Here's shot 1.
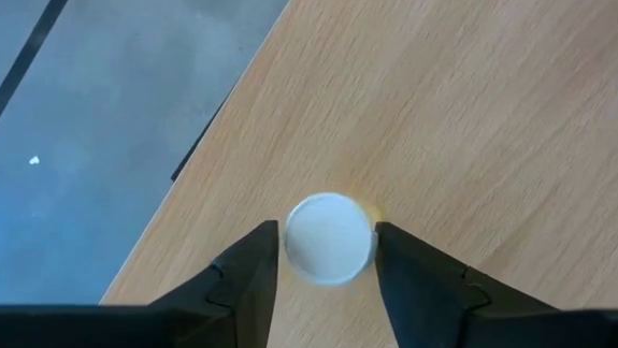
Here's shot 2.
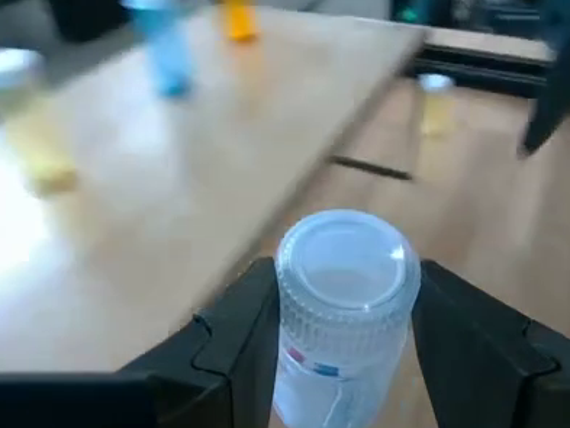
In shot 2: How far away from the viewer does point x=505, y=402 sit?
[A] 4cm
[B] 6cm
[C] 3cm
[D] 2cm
B
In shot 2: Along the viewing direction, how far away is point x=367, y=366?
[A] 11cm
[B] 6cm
A
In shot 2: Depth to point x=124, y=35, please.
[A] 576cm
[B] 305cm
B
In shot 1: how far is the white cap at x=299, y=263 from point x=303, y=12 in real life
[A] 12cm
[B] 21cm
A
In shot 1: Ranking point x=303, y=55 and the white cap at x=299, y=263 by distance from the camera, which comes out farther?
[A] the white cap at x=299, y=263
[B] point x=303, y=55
B
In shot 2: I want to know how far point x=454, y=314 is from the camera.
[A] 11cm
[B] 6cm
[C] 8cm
C
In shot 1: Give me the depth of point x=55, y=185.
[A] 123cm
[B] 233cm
A
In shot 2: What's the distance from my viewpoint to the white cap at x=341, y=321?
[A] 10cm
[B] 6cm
A
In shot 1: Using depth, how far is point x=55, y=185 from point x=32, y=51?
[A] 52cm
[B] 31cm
A
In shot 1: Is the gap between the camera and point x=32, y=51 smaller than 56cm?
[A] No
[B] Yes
A
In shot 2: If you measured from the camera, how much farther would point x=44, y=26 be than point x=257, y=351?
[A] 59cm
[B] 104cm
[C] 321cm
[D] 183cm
C
